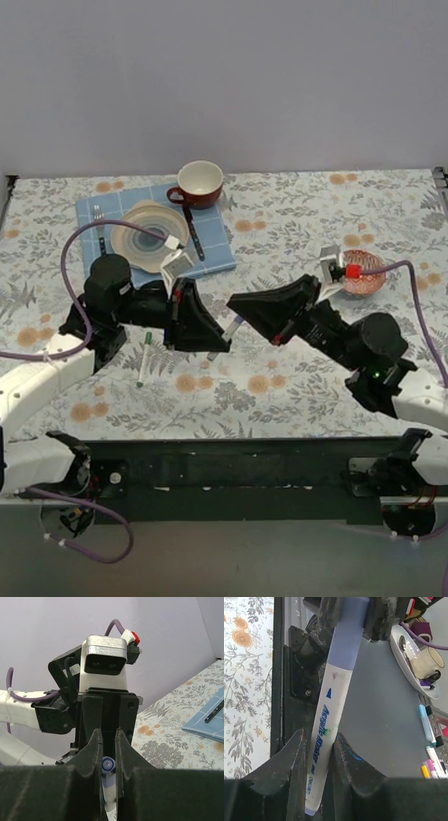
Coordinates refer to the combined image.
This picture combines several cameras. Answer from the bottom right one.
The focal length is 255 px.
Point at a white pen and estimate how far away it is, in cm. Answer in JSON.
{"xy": [328, 702], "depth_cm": 11.4}
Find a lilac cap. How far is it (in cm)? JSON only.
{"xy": [354, 611], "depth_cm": 8.3}
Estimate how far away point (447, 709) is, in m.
2.301
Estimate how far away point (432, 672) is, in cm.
85.1
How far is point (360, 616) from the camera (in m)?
0.084
